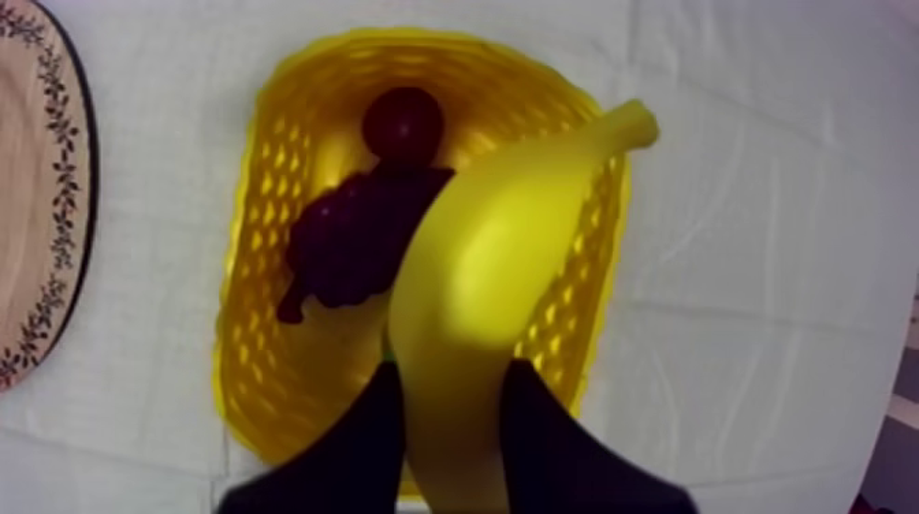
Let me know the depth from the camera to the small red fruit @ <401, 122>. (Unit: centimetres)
Around 27 cm.
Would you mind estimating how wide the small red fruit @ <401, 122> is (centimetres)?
About 4 cm.
